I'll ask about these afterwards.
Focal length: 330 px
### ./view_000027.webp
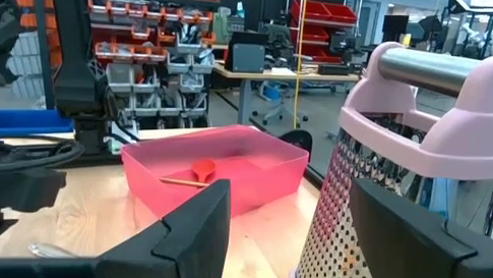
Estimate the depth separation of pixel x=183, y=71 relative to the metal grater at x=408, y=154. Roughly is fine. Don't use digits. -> One thousand nine hundred twelve millimetres.
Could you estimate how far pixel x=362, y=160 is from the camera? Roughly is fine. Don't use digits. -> Two hundred twenty-five millimetres.
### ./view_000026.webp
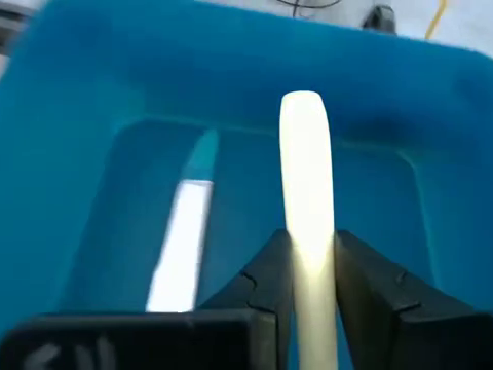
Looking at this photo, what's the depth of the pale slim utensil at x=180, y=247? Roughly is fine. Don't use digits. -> One hundred fifty-six millimetres.
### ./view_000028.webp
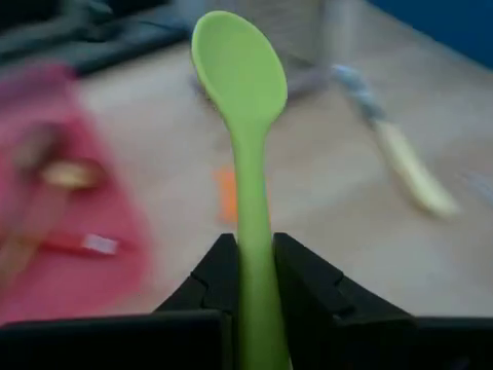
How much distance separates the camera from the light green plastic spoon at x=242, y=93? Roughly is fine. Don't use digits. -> One hundred forty millimetres.
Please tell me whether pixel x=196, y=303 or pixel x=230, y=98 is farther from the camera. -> Pixel x=230, y=98.
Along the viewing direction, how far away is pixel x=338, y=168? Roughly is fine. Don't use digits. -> Three hundred twenty-three millimetres.
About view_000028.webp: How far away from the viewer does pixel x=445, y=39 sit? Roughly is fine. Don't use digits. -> Four hundred twenty-three millimetres.
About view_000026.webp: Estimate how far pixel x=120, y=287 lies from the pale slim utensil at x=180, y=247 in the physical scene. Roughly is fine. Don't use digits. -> Twenty-nine millimetres.
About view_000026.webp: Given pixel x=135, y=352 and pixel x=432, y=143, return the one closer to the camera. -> Pixel x=135, y=352.
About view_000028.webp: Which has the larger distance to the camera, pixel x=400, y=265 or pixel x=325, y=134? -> Pixel x=325, y=134.
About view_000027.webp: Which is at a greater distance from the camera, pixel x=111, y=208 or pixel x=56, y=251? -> Pixel x=111, y=208.
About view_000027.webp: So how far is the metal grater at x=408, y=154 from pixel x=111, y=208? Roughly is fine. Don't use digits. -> Three hundred ninety-nine millimetres.
